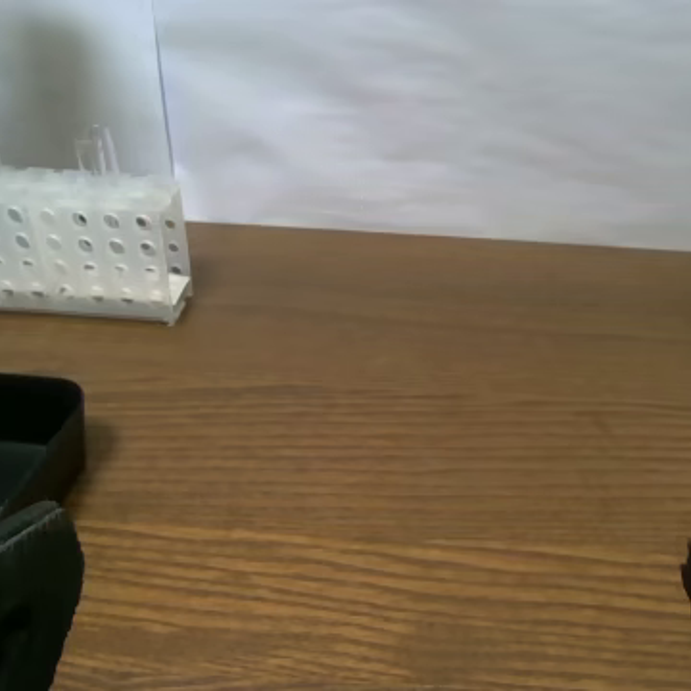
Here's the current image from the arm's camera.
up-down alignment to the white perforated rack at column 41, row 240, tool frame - down 0.066 m
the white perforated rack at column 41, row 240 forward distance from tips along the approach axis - 0.346 m
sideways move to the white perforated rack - left 0.245 m
